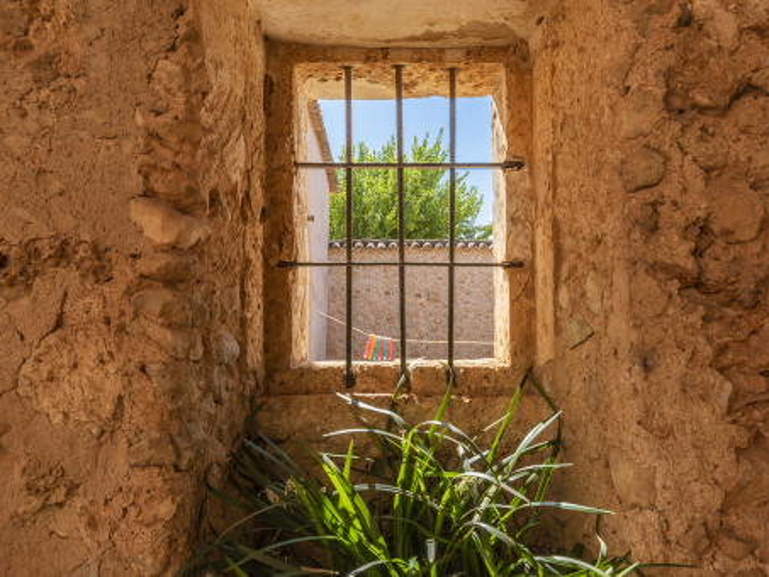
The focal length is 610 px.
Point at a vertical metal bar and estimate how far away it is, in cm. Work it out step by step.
Pixel: (348, 229)
Edges: (348, 67), (348, 386)
Size in pixels = 386 - 67 = 319 px
Actual size ≈ 80.0 cm
Distance from the camera = focal length · actual size / size in pixels = 610 · 80.0 / 319 = 153.0 cm
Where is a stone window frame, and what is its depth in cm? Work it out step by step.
Pixel: (289, 206)
Edges: (391, 386), (398, 50)
Size in pixels = √((398 - 391)² + (386 - 50)²) = 336 px
Actual size ≈ 80.5 cm
Distance from the camera = focal length · actual size / size in pixels = 610 · 80.5 / 336 = 146.1 cm
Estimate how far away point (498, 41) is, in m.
1.45
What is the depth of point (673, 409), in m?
0.97
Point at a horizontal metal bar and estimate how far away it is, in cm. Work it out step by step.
Pixel: (406, 263)
Edges: (277, 263), (522, 265)
Size in pixels = √((522 - 277)² + (265 - 263)²) = 245 px
Actual size ≈ 57.9 cm
Distance from the camera = focal length · actual size / size in pixels = 610 · 57.9 / 245 = 144.2 cm
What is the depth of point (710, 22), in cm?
98.8
